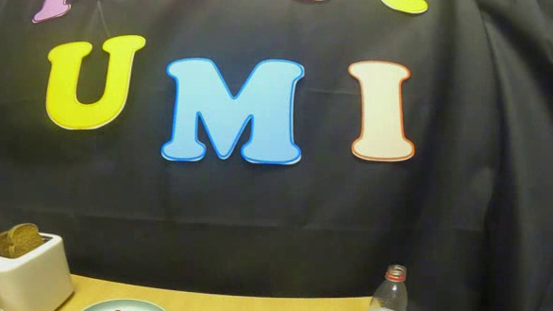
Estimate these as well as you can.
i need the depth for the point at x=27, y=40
From the viewpoint of this photo, the point at x=27, y=40 is 686 mm away.
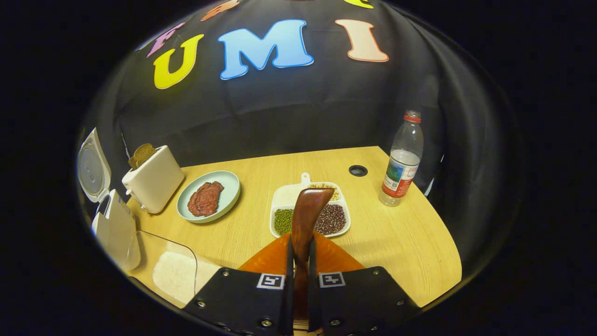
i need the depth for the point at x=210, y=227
From the viewpoint of this photo, the point at x=210, y=227 is 278 mm away.
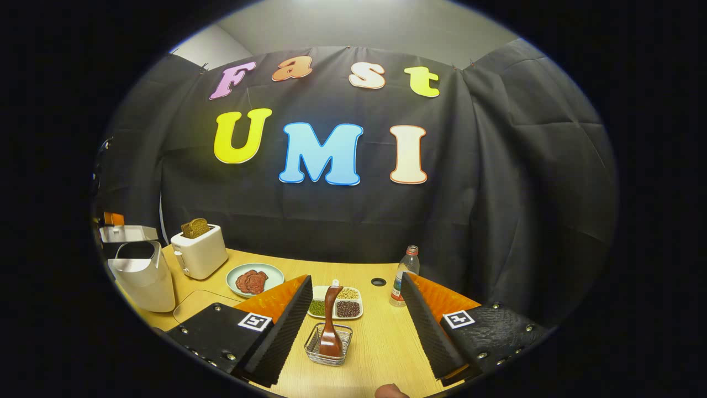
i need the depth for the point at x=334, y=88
From the viewpoint of this photo, the point at x=334, y=88 is 678 mm away.
